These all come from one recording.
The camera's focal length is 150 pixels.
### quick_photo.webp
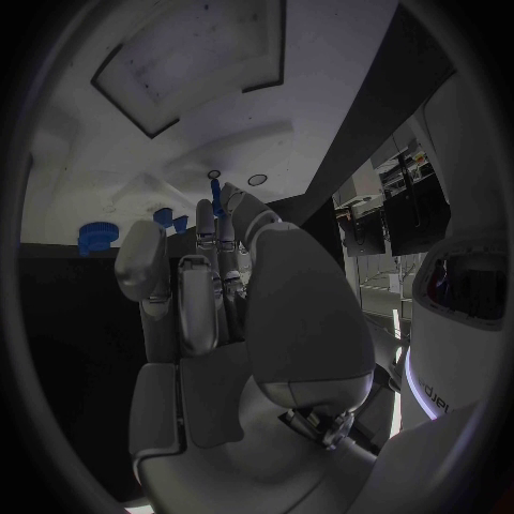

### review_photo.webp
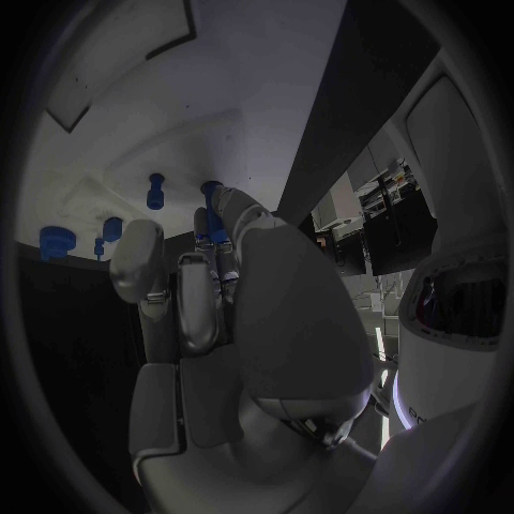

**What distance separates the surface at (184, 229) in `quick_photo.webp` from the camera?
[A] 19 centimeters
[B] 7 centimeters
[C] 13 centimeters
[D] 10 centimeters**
[A] 19 centimeters

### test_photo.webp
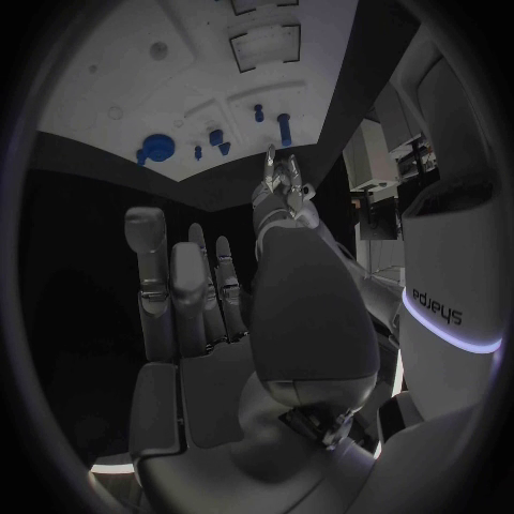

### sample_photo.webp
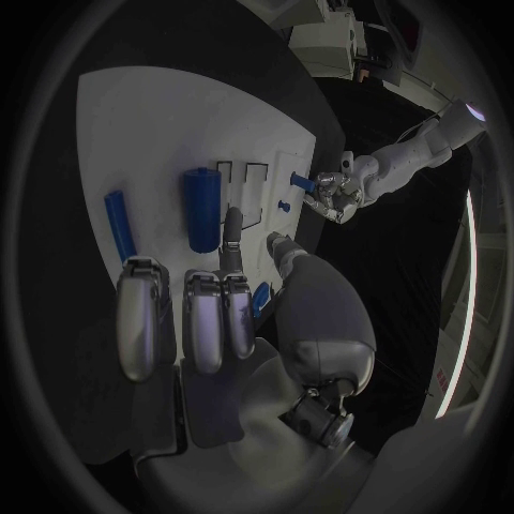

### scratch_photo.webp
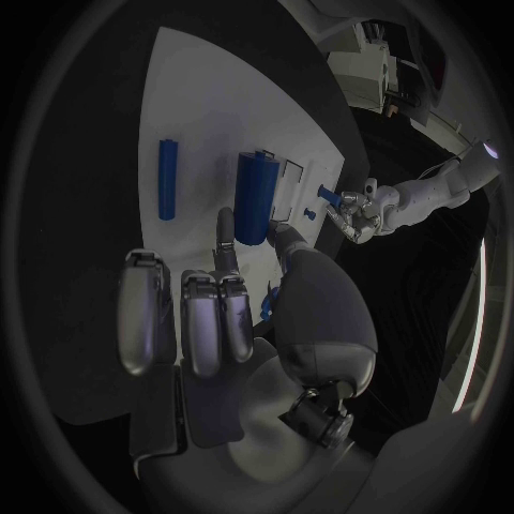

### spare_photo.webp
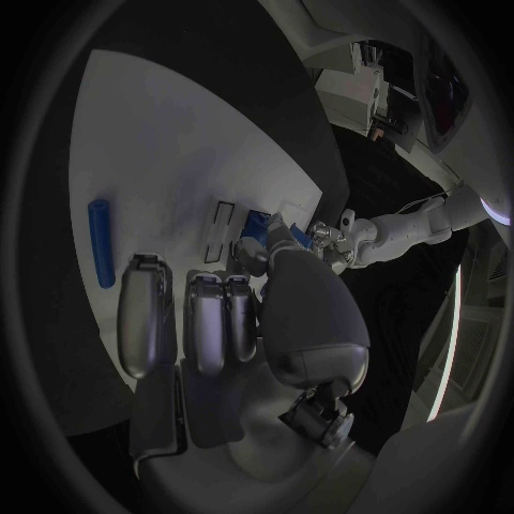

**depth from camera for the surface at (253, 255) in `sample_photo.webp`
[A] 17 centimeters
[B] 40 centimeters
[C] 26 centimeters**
[C] 26 centimeters

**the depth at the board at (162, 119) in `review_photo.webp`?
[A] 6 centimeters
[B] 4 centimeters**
[A] 6 centimeters

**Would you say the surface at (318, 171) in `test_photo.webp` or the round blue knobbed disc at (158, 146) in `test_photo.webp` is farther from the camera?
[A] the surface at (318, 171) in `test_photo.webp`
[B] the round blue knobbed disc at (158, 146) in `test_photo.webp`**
[A] the surface at (318, 171) in `test_photo.webp`

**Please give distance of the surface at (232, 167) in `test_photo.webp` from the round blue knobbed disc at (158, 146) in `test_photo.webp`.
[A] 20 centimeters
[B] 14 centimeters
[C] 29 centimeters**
[A] 20 centimeters

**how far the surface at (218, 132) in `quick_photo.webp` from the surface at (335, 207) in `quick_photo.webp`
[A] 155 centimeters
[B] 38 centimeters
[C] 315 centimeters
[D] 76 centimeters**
[A] 155 centimeters

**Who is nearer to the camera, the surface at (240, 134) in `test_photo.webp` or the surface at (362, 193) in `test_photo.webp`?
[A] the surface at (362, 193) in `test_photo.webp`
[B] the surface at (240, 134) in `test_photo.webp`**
[B] the surface at (240, 134) in `test_photo.webp`

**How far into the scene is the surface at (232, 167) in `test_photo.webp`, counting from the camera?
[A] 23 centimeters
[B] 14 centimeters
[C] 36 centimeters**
[C] 36 centimeters

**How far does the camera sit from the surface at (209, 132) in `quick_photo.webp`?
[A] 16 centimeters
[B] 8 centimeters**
[B] 8 centimeters

